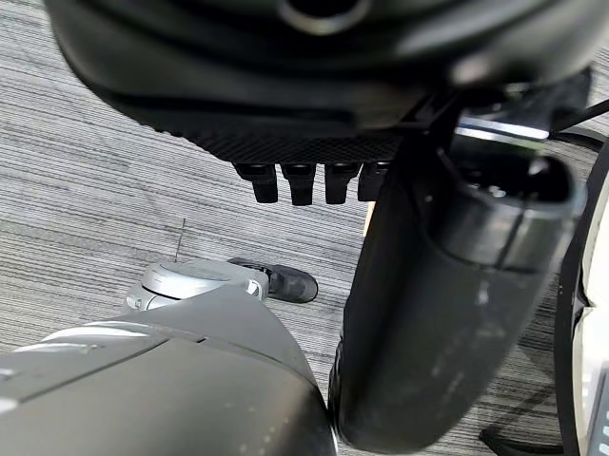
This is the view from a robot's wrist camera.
Prompt: What is the depth value of the surface at column 457, row 417?
Response: 0.066 meters

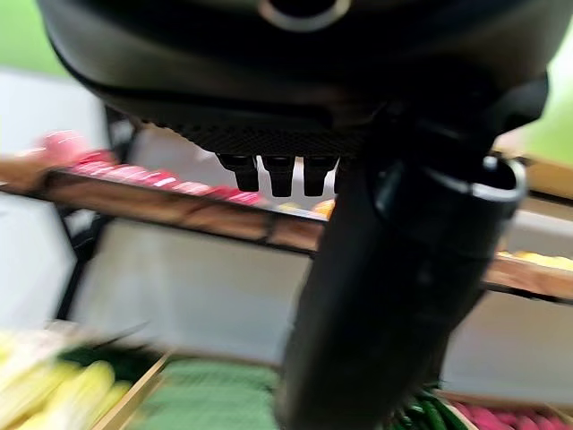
Prompt: What is the depth value of the surface at column 122, row 47?
Response: 0.042 meters

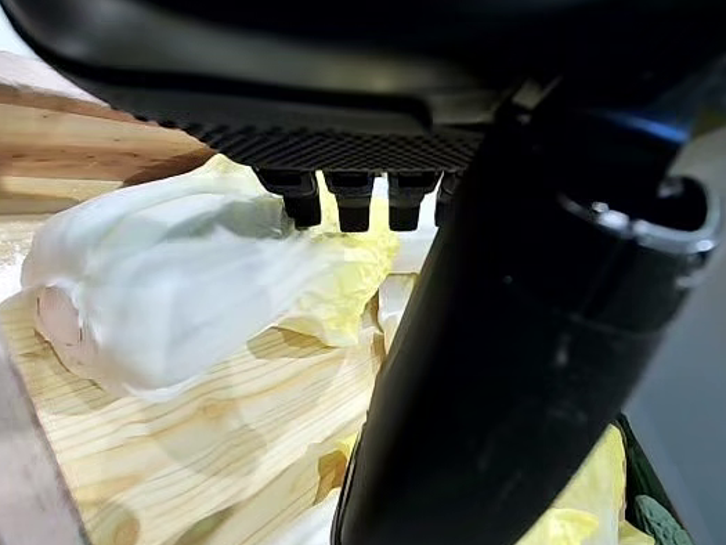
Prompt: What is the depth value of the surface at column 350, row 152?
Response: 0.075 meters

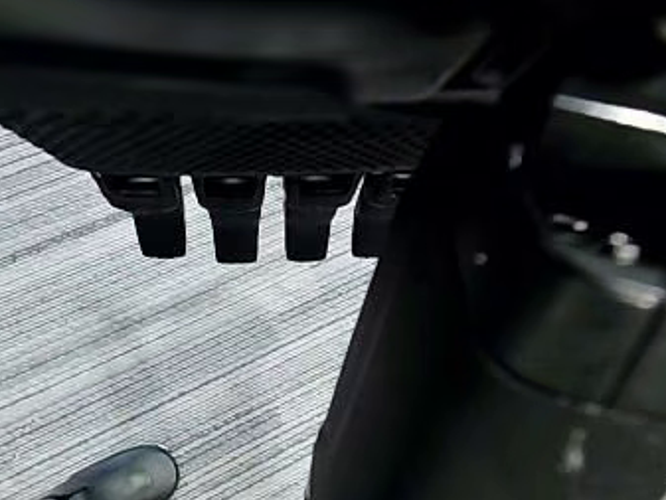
Prompt: What is the depth value of the surface at column 103, row 406?
Response: 0.561 meters

